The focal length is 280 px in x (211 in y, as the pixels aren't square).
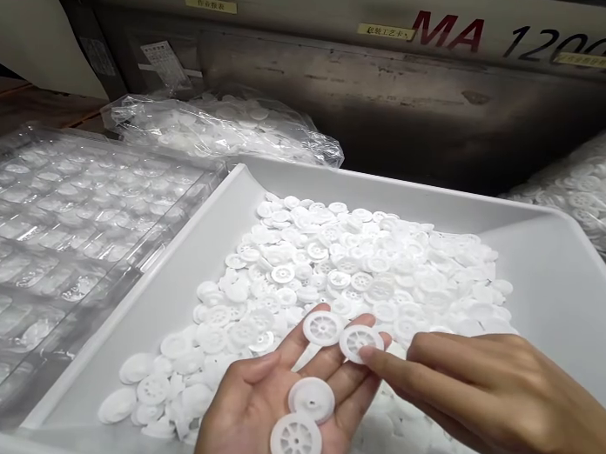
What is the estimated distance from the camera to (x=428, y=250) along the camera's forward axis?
0.388 m

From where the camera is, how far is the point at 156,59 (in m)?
0.412

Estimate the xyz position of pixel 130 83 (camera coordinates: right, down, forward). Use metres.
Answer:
(-0.316, -0.350, 0.463)

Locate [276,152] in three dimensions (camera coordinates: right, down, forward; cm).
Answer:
(-3.9, -14.6, 39.5)

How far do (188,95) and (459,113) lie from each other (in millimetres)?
465

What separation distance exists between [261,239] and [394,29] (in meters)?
0.418

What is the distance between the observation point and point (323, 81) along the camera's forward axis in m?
0.415

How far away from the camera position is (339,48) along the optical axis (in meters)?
0.368

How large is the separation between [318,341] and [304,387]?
1.27 inches

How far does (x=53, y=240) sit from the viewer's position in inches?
12.30

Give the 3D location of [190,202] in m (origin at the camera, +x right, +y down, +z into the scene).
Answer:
(-0.155, -0.046, 0.377)

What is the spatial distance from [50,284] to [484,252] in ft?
1.723

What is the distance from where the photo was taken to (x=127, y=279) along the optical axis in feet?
0.962

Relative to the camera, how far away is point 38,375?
246mm

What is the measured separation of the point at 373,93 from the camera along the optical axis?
42.5 cm

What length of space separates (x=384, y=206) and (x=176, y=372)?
0.362m

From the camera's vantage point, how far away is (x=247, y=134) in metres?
0.372

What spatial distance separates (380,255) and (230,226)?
0.200m
